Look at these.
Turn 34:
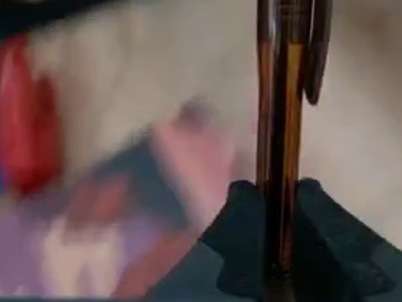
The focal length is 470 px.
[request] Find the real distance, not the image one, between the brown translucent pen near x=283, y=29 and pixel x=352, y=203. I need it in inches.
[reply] 10.2
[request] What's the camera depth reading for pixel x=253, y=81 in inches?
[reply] 17.0
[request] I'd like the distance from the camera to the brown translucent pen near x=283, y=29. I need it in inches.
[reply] 3.5
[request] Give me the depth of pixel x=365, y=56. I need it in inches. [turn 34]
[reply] 16.3
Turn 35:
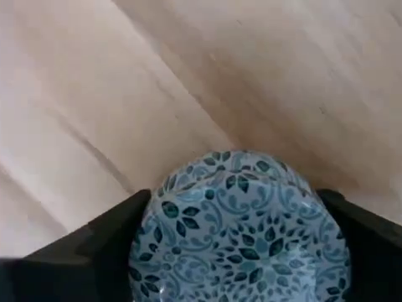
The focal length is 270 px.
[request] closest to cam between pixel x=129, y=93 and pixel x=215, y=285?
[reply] pixel x=215, y=285
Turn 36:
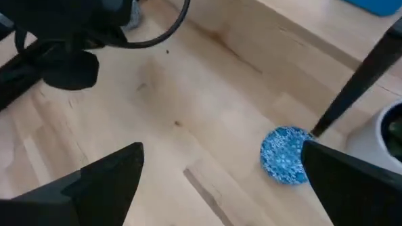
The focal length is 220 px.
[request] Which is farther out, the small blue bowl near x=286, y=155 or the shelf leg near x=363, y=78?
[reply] small blue bowl
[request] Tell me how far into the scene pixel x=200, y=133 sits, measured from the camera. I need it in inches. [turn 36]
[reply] 12.0
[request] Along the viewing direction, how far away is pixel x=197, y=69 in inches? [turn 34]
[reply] 18.3
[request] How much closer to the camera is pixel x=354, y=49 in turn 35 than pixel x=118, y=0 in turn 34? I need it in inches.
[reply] 19.7
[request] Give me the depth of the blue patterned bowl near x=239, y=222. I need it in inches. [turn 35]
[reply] 2.8
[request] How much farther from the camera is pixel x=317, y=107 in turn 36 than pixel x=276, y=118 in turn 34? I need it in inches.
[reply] 7.5
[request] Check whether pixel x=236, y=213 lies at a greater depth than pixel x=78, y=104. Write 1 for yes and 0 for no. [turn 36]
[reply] 0
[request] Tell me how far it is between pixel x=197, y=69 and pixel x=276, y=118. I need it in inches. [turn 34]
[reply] 15.0
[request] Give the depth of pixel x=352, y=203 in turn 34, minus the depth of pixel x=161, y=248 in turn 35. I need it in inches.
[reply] 9.9
